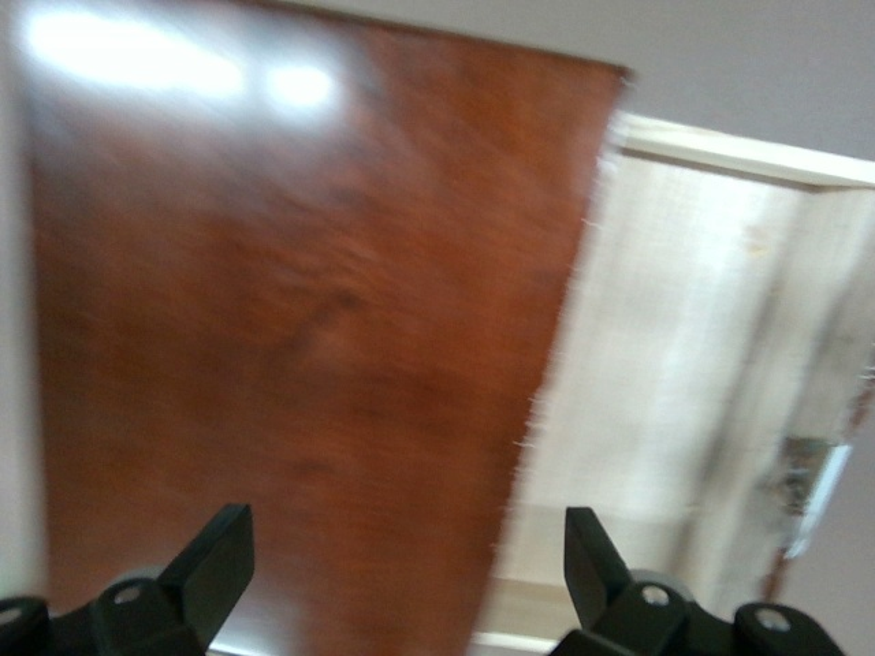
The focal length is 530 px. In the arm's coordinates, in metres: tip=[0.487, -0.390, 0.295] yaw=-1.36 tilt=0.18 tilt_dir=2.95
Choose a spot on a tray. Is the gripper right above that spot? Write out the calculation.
Tray: at (656, 356)
Going straight down, the gripper lands at: (433, 415)
Error right in the picture ≈ 0.134 m
Error up in the picture ≈ 0.001 m
Picture right, in the arm's axes = (cos(yaw), sin(yaw)) = (cos(-1.36), sin(-1.36)) = (0.209, -0.978)
Picture up, in the arm's axes = (-sin(yaw), cos(yaw)) = (0.978, 0.209)
Move = error right × picture right + error up × picture up = 0.134 × (0.209, -0.978) + 0.001 × (0.978, 0.209) = (0.029, -0.131) m
Target = tip + move = (0.487, -0.390) + (0.029, -0.131) = (0.516, -0.521) m
Length of the move = √(0.029² + (-0.131)²) = 0.134 m
Lined up (within 0.02 m)? 0.134 ≥ 0.02, so no
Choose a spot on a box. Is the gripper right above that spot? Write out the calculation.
Box: at (301, 315)
Going straight down, the gripper lands at: (433, 415)
Error right in the picture ≈ -0.060 m
Error up in the picture ≈ 0.050 m
Picture right, in the arm's axes = (cos(yaw), sin(yaw)) = (cos(-1.36), sin(-1.36)) = (0.209, -0.978)
Picture up, in the arm's axes = (-sin(yaw), cos(yaw)) = (0.978, 0.209)
Move = error right × picture right + error up × picture up = -0.060 × (0.209, -0.978) + 0.050 × (0.978, 0.209) = (0.036, 0.069) m
Target = tip + move = (0.487, -0.390) + (0.036, 0.069) = (0.523, -0.321) m
Length of the move = √(0.036² + 0.069²) = 0.078 m
Lined up (within 0.02 m)? 0.078 ≥ 0.02, so no
